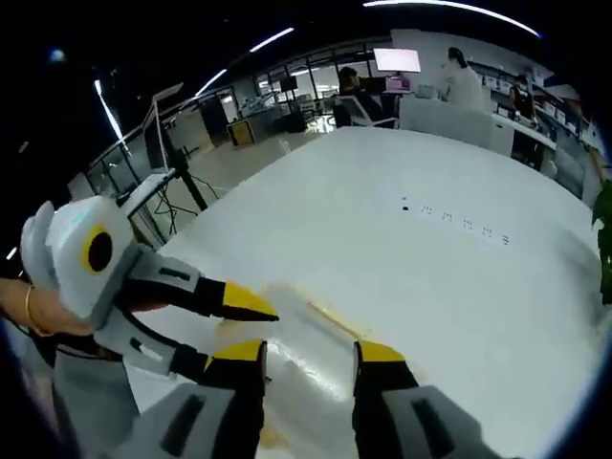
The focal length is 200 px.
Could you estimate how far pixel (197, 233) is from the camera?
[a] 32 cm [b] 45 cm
[b]
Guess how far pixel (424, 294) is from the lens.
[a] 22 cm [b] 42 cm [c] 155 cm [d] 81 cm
[a]
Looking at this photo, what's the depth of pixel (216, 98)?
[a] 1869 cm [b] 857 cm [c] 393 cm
[c]
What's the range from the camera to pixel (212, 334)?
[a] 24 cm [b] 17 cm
[a]
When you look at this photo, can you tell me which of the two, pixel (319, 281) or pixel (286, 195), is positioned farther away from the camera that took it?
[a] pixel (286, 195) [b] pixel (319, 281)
[a]
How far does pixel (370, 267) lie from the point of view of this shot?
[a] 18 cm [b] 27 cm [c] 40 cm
[b]
